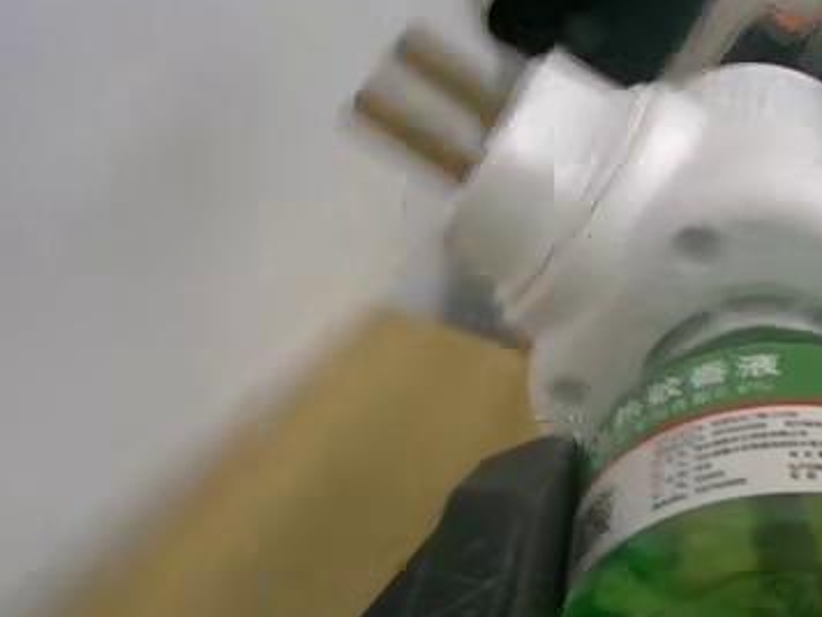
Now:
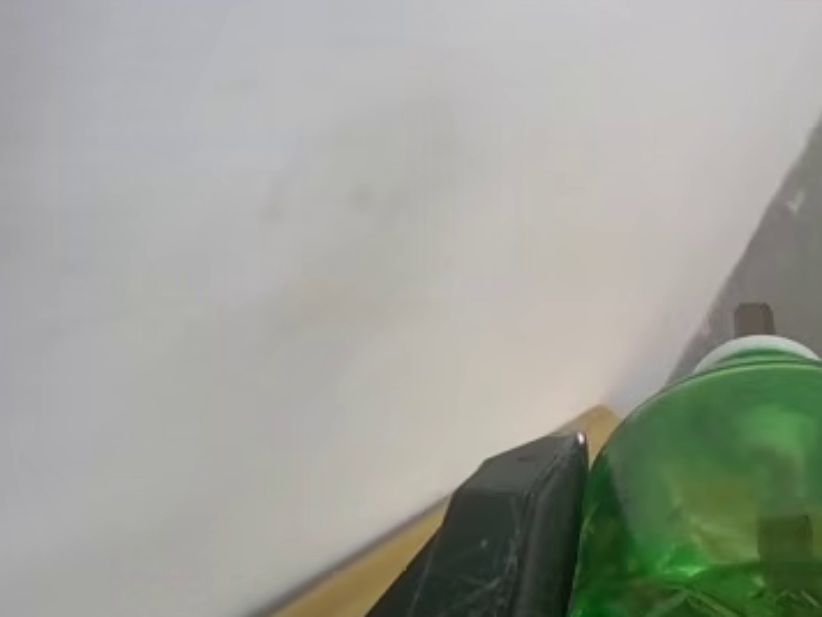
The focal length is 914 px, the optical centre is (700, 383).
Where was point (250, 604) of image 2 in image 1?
[41, 590]
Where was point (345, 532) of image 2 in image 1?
[125, 496]
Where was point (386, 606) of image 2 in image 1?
on the gripper
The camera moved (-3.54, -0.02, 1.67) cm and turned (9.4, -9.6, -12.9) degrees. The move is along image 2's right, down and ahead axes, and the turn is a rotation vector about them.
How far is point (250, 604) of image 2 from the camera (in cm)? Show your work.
Match in image 1: (41, 590)
Lens distortion: too large to triangulate
Depth ≈ 35.8 cm
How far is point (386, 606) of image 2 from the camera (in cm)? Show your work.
Match in image 1: it moves with the camera, so can't triangulate
Depth ≈ 6.9 cm
